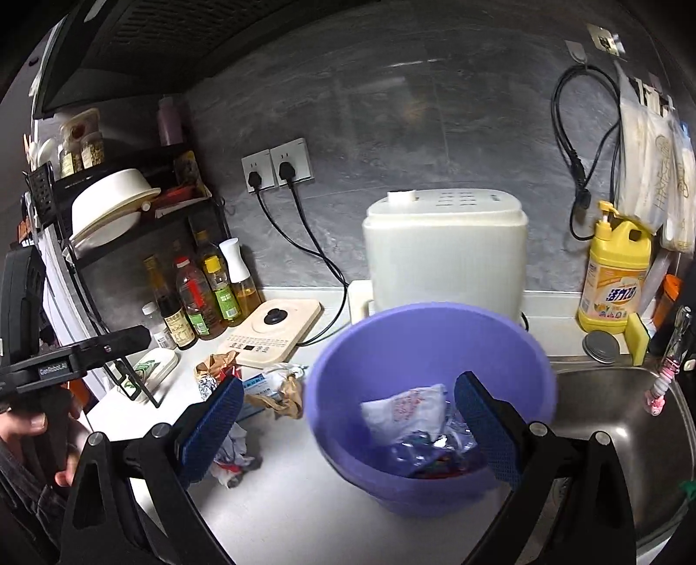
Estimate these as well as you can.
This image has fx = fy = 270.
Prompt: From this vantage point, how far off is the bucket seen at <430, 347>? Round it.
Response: 11 in

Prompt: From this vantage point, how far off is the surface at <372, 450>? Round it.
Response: 10 in

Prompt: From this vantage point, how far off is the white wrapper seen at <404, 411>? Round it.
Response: 10 in

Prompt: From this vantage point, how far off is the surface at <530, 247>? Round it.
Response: 16 in

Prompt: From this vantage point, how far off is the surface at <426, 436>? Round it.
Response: 9 in

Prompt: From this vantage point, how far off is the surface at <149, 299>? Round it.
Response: 23 in

